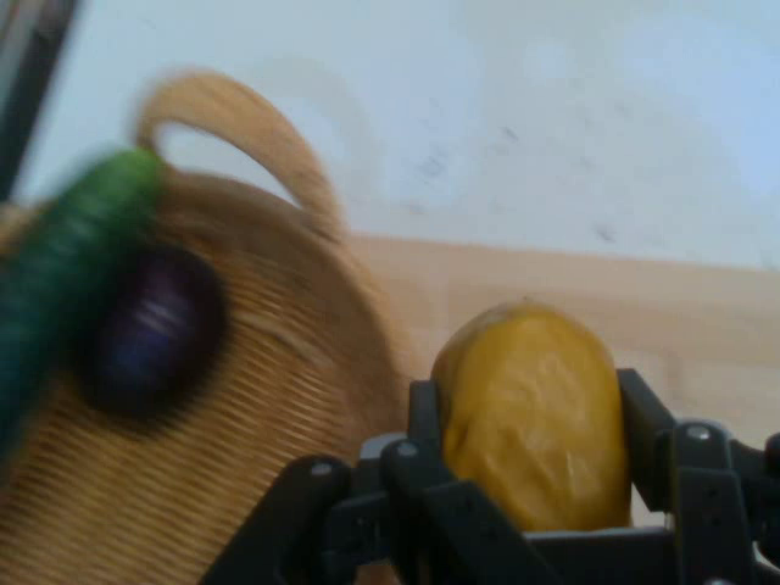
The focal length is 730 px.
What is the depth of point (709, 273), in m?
0.341
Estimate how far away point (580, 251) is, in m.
0.360
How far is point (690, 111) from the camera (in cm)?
37.6
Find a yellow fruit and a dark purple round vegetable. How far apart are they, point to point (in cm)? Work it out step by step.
Yellow fruit: pixel (529, 395), depth ≈ 16.0 cm
Dark purple round vegetable: pixel (155, 340), depth ≈ 31.7 cm
Difference in the image plane ≈ 13.1 cm
Depth difference = 31.7 - 16.0 = 15.7 cm
Distance = √(difference in the image plane² + depth difference²) = √(13.1² + 15.7²) = 20.4 cm
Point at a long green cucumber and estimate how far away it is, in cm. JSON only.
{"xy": [61, 268], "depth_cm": 28.8}
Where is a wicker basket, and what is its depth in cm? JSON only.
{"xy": [106, 502], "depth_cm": 35.9}
